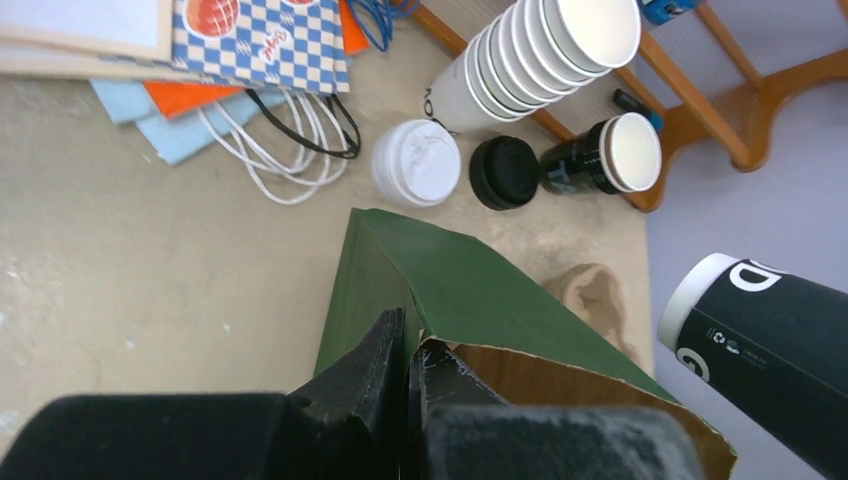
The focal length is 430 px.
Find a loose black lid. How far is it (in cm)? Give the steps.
Pixel: (505, 172)
Edges: (488, 140), (520, 205)
Size in the image = √((520 − 488)² + (205 − 140)²) = 72 px
Actual size ≈ 8.6 cm
Depth = focal length × actual size ÷ size in the image = 430 × 8.6 ÷ 72 = 51.4 cm
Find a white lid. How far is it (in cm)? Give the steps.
Pixel: (415, 162)
Edges: (371, 163), (460, 163)
Size in the image = 460 − 371 = 89 px
Actual size ≈ 9.4 cm
Depth = focal length × actual size ÷ size in the image = 430 × 9.4 ÷ 89 = 45.4 cm
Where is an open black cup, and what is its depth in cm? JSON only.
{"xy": [600, 155], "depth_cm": 47.1}
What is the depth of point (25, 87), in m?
0.317
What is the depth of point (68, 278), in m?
0.323
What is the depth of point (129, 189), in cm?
34.6
